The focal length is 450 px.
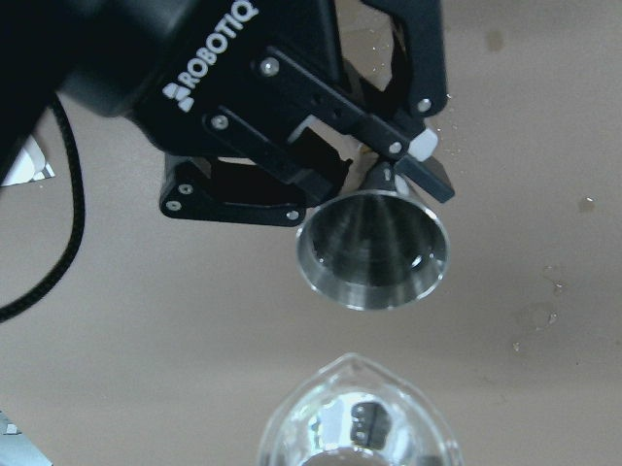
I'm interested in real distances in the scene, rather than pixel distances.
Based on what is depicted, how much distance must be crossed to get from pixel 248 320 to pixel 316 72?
1.228ft

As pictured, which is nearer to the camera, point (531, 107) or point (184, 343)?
point (531, 107)

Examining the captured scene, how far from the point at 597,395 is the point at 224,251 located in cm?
39.8

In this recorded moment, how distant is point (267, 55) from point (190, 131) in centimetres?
3.7

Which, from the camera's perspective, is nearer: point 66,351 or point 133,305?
point 133,305

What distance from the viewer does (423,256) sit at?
0.14 meters

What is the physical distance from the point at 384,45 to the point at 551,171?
0.508 feet

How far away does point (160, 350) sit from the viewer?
523 millimetres

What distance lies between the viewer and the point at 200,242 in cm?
42.4

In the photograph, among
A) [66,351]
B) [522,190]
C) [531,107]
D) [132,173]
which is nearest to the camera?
[531,107]

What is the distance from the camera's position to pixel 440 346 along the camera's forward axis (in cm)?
44.7

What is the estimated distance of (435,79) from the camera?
0.14 metres

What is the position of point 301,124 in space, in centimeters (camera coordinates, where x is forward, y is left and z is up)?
(14.8, 0.3, 3.5)

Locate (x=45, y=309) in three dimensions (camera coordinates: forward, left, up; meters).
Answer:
(0.515, 0.306, -0.089)

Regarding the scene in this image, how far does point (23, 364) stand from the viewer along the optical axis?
584 mm

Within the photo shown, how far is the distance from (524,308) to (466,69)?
22.3cm

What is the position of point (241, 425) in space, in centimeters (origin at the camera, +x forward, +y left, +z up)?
(58.1, 9.1, -25.1)

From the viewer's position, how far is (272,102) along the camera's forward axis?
0.14m

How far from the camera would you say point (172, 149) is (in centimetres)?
15.0

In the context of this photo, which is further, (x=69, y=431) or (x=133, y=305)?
(x=69, y=431)

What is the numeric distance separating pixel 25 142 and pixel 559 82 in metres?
0.31

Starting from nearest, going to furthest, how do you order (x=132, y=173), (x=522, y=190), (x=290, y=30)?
1. (x=290, y=30)
2. (x=522, y=190)
3. (x=132, y=173)

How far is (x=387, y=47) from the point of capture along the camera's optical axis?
11.99 inches
